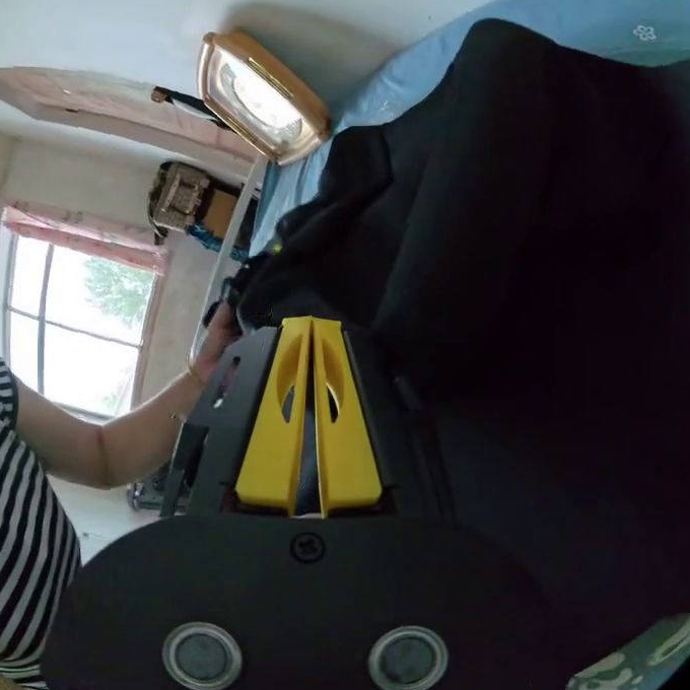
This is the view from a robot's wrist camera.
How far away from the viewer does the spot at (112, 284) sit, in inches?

roughly 86.0 inches

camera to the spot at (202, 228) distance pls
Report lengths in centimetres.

roughly 186.1 centimetres

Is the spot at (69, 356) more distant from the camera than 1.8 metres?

yes

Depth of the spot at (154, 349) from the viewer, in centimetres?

roughly 248.3 centimetres

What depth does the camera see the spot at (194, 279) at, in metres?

roughly 2.403 metres

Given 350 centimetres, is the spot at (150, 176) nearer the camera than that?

yes

